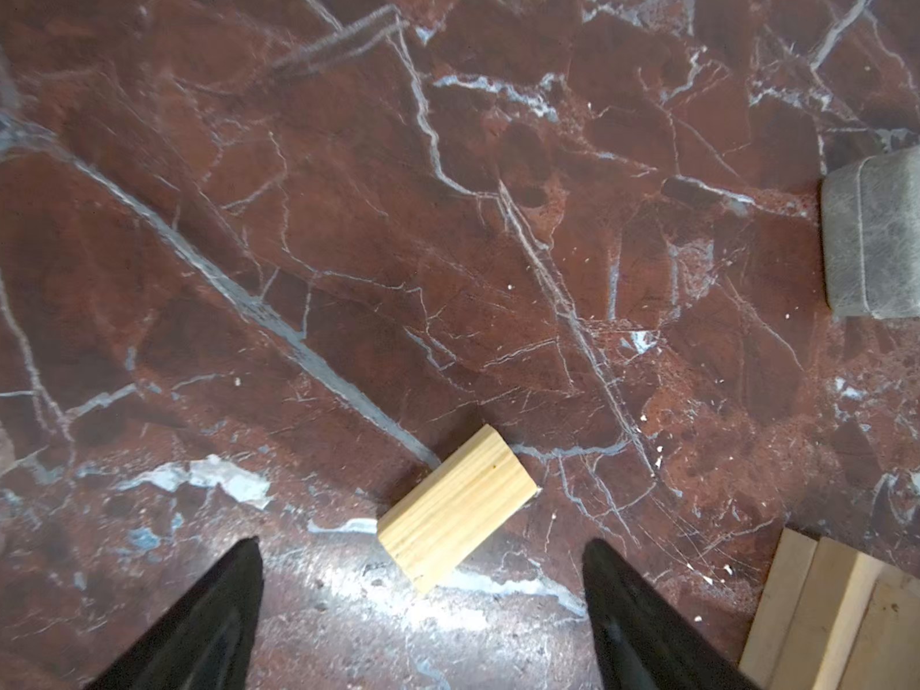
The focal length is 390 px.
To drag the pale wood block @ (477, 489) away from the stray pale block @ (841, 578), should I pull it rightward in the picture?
No

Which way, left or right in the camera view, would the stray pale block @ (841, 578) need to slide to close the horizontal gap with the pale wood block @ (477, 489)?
Left

